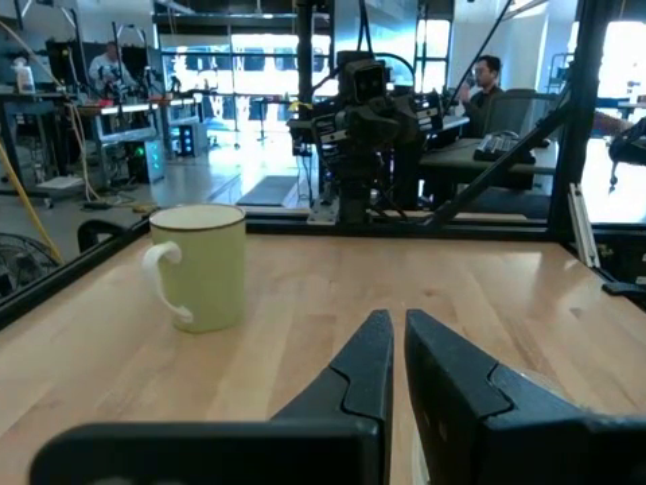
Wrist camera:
How far is point (120, 279) from me, looking through this camera, in centimeters?
Answer:
60.3
Please report the distance between the lens and point (444, 275). Use centimeters.
Answer:
61.3
Which is nearer to us in this shot, point (207, 70) or point (170, 262)?
Answer:
point (170, 262)
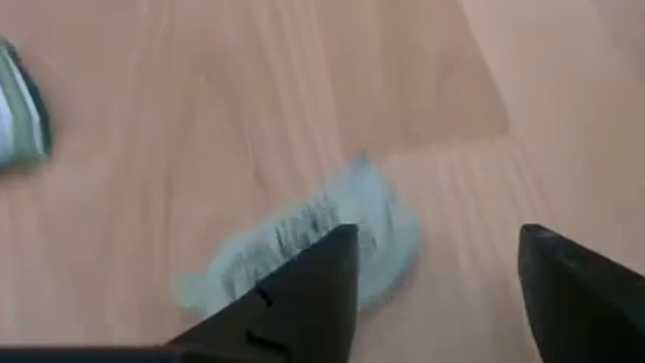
How far is point (115, 305) from me, looking through this camera, in centimeters?
Answer:
12.1
Please report the distance between the lens and point (237, 222). Use centimeters.
Answer:
12.9
Which is nearer to us in this shot, point (564, 343) or point (398, 32)?
Answer:
point (564, 343)
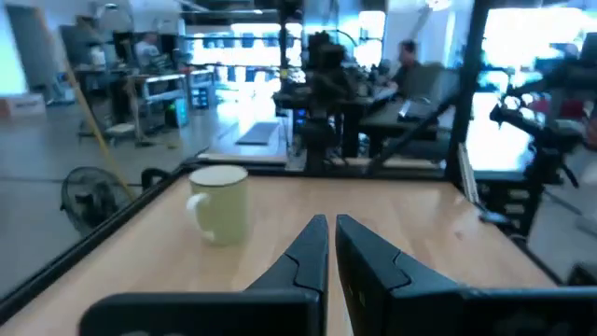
How far is point (30, 183) from me, looking through this camera, in centimeters?
Answer:
285.0
Please report the distance between the lens and point (543, 28). Use centimeters.
Answer:
347.7
Which is nearer to us in this shot, point (522, 210) or point (242, 102)?
Answer:
point (522, 210)
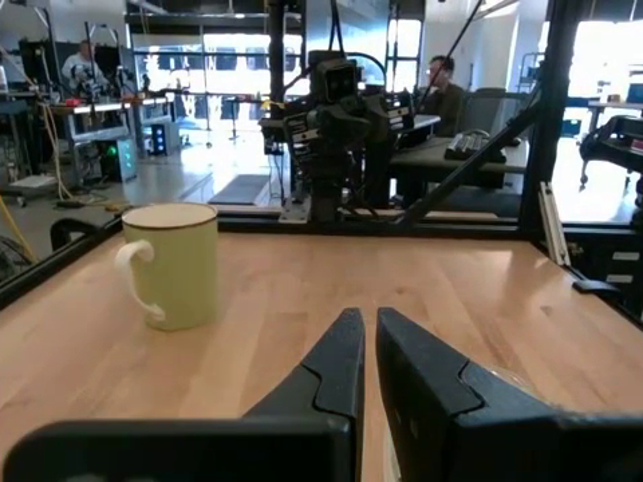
How far is point (371, 399) from me, looking through this camera, in centimeters?
Answer:
36.5
Please report the distance between the lens and point (52, 31). Use centimeters.
Answer:
388.8
Which is nearer to us in this shot, point (115, 58) or point (545, 150)?
Answer:
point (545, 150)
